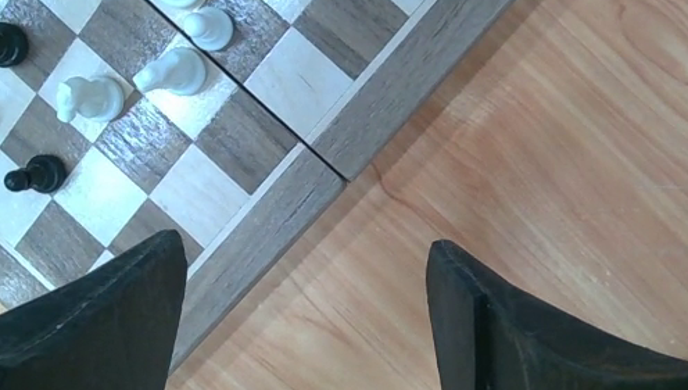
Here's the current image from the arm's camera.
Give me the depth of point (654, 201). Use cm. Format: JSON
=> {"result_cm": 23.5}
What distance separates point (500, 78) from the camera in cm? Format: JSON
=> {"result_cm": 23.3}
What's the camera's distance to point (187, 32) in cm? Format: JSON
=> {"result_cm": 21.1}
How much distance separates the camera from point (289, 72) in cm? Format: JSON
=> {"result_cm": 21.8}
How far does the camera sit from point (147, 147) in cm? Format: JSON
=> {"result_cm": 23.1}
